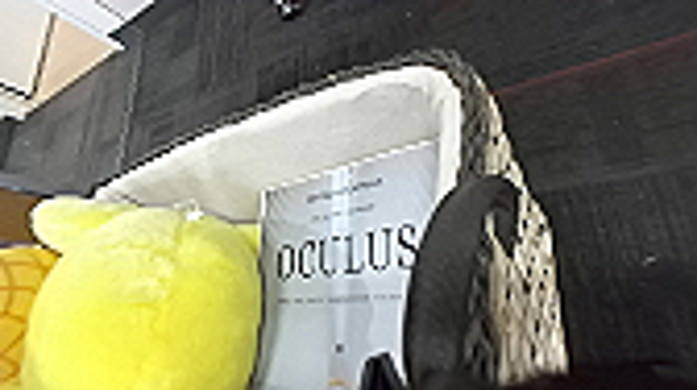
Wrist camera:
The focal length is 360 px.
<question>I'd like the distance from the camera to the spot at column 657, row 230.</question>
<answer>61 cm.</answer>
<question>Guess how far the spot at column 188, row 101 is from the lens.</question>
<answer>152 cm.</answer>
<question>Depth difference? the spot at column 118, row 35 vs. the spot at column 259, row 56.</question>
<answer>61 cm.</answer>
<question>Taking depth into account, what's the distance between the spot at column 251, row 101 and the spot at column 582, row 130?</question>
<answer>101 cm.</answer>
